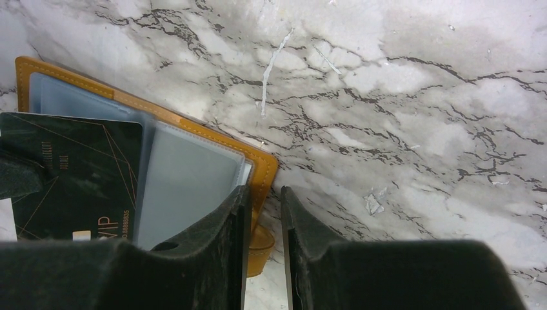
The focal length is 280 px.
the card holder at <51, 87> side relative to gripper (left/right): Left
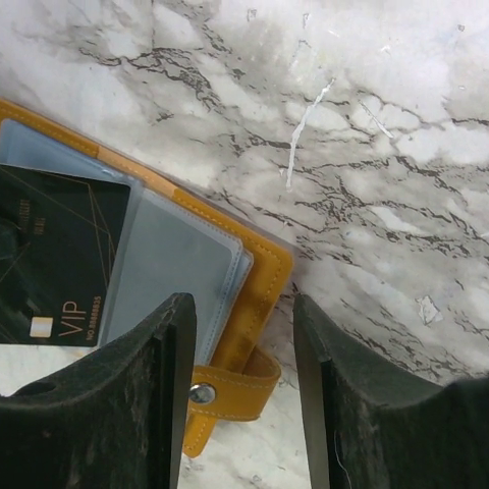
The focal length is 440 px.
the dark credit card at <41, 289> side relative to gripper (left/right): Left
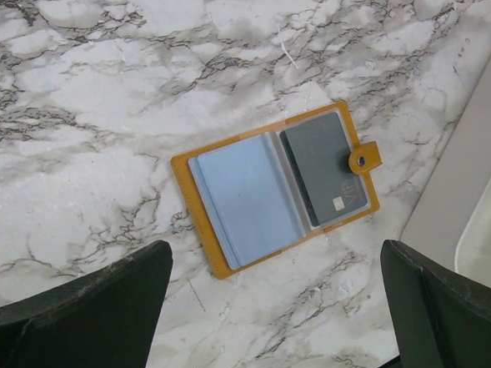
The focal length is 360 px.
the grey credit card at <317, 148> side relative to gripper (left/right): Right
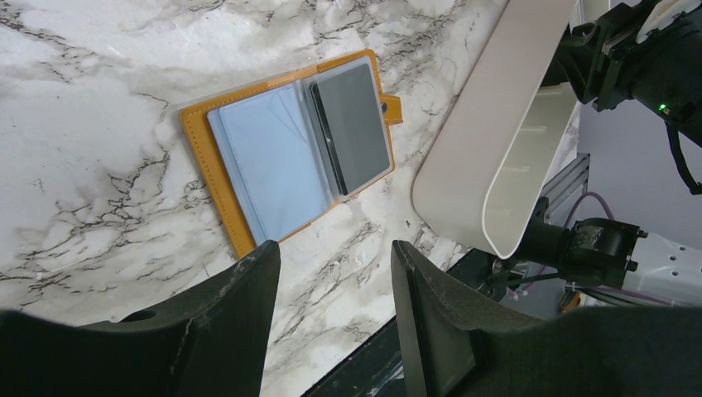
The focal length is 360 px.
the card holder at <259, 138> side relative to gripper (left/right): Left
